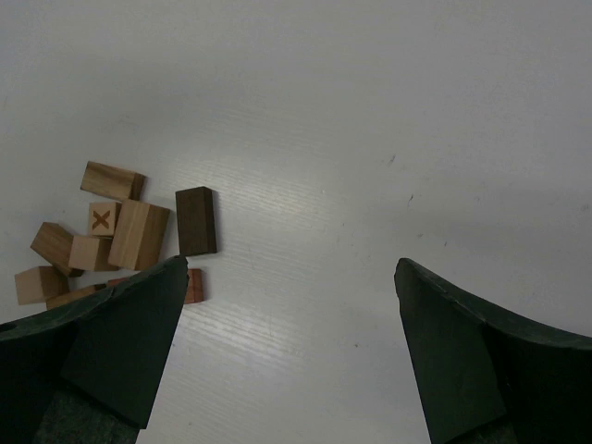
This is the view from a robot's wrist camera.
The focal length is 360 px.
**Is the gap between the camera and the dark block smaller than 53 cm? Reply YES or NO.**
YES

